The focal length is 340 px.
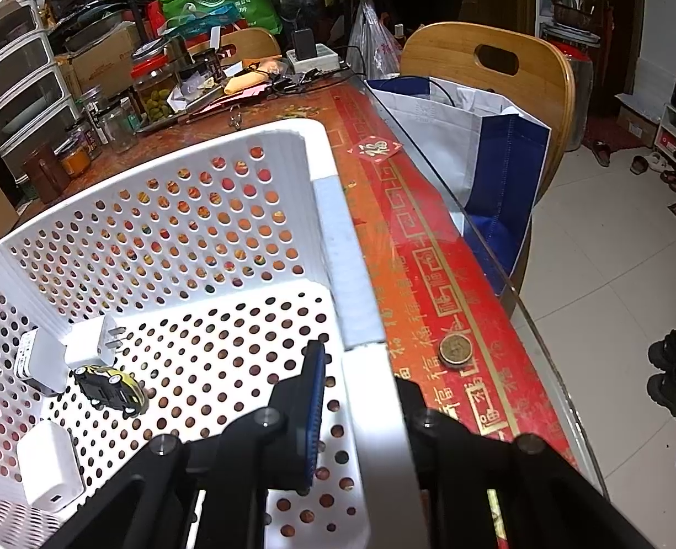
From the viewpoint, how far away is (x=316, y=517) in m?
0.143

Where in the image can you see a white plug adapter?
(89, 342)

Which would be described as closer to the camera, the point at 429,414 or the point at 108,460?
the point at 429,414

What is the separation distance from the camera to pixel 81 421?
0.194 metres

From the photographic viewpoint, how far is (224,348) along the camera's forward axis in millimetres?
221

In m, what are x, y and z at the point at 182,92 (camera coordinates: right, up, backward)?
(-0.330, 0.381, -0.587)

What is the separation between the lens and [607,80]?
1520mm

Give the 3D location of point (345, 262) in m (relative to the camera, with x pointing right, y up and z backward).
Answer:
(0.002, 0.003, -0.096)

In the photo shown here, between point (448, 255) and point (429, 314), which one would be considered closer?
point (429, 314)

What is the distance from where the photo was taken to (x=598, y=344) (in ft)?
3.002

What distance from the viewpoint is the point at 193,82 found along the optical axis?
59.4 centimetres

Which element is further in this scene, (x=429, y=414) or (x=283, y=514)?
(x=283, y=514)

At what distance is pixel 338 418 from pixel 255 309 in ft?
0.337

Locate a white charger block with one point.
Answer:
(51, 472)

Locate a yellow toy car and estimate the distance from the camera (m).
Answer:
(112, 387), 0.185 m

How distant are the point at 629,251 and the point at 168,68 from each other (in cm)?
182.3

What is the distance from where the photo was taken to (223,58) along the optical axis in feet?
3.017

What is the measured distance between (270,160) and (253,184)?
0.020 m

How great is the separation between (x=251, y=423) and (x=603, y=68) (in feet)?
8.579

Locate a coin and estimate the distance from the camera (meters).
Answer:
(454, 351), 0.202 meters

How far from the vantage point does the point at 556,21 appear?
4.068ft
